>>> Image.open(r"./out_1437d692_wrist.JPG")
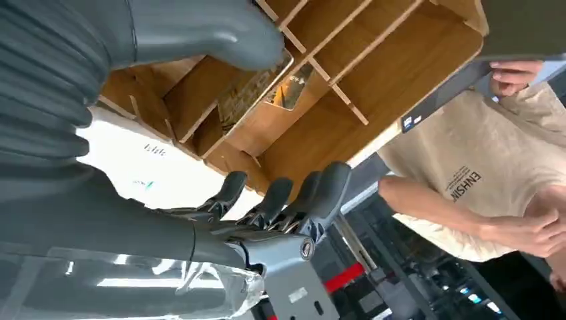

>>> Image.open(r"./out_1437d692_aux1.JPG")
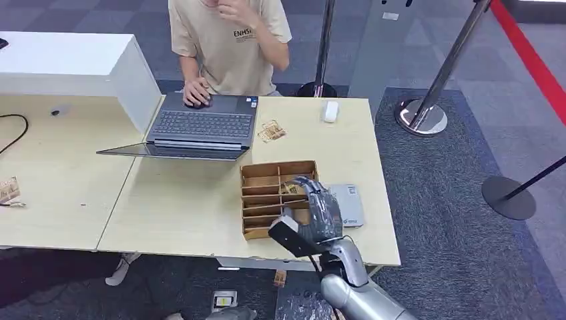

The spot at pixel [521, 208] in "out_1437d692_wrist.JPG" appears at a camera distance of 24.9 in.
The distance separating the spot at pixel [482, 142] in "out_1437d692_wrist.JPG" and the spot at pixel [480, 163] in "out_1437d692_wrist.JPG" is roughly 2.0 in.
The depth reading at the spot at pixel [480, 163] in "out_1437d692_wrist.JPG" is 26.3 in.
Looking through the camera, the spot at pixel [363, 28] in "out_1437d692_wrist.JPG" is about 9.5 in away.
